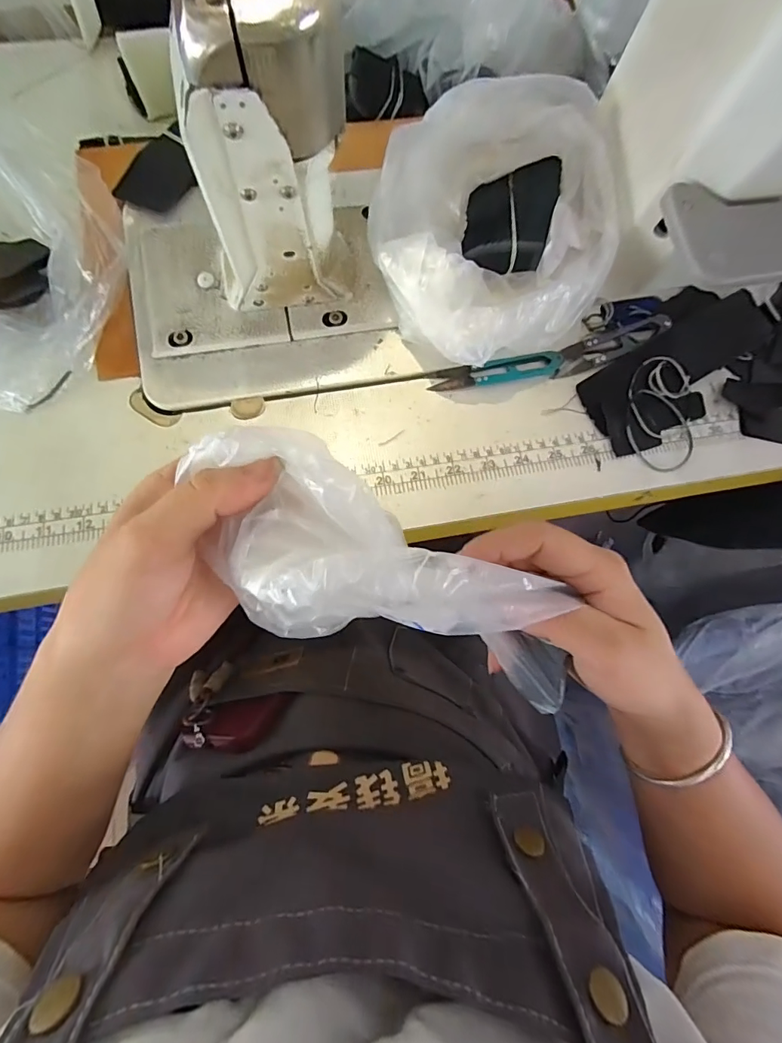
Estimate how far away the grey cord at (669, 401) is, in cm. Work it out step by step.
Endpoints: (655, 357), (662, 473)
True size ≈ 8.6 cm
Size in the image = sqrt((662 - 655)^2 + (473 - 357)^2) = 116 px
Focal length ≈ 450 px
Depth = focal length * true size / size in the image = 450 * 8.6 / 116 = 33.4 cm
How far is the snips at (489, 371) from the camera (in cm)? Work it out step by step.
Endpoints: (432, 384), (562, 365)
True size ≈ 10.1 cm
Size in the image = sqrt((562 - 432)^2 + (384 - 365)^2) = 131 px
Depth = focal length * true size / size in the image = 450 * 10.1 / 131 = 34.7 cm
